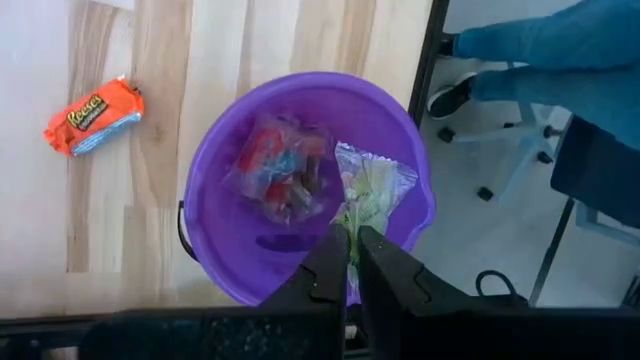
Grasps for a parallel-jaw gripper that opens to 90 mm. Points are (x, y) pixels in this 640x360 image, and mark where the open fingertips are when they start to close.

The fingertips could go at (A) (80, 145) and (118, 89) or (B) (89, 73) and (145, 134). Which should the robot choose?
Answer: B

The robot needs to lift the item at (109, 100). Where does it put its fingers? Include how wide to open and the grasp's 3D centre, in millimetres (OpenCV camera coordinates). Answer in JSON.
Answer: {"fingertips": [[72, 86], [124, 145]], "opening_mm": 57, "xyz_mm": [-187, -55, 268]}

